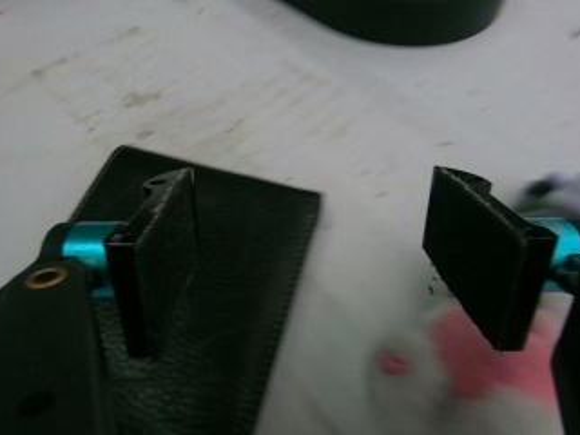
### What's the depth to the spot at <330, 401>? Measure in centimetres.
Roughly 13.5cm from the viewpoint.

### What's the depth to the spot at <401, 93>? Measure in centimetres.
Looks like 22.7cm.

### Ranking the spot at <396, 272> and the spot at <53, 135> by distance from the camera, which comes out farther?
It would be the spot at <53, 135>.

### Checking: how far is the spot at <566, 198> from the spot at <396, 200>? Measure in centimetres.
Approximately 7.8cm.

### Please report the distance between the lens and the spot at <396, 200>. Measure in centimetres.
Roughly 18.4cm.

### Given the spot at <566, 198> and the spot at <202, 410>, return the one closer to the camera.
The spot at <202, 410> is the nearer one.

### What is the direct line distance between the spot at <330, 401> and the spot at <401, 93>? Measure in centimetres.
Best guess: 17.0cm.

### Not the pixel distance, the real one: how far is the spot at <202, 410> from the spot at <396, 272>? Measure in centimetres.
It comes to 9.0cm.

